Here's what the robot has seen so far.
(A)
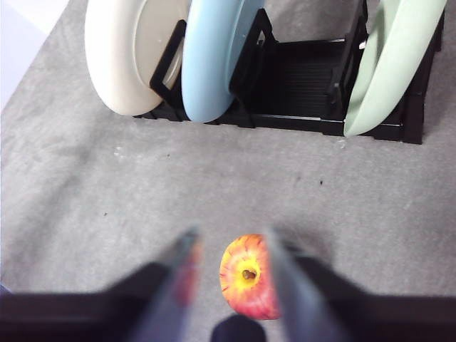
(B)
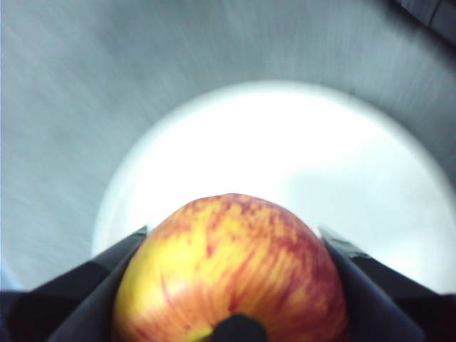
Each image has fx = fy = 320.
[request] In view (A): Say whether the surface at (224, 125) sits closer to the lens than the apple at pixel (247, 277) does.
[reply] no
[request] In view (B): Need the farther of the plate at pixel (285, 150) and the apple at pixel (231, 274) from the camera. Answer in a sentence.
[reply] The plate is more distant.
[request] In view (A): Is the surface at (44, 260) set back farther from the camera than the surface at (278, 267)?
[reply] yes
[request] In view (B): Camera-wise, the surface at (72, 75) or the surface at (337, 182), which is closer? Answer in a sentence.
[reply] The surface at (337, 182) is the nearer one.
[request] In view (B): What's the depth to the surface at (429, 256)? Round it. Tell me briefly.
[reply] Approximately 0.18 m.
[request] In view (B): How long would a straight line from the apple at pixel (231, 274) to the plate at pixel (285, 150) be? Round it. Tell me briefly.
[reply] Around 0.14 m.
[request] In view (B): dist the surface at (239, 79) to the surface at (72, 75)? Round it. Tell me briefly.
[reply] About 0.12 m, straight-line.
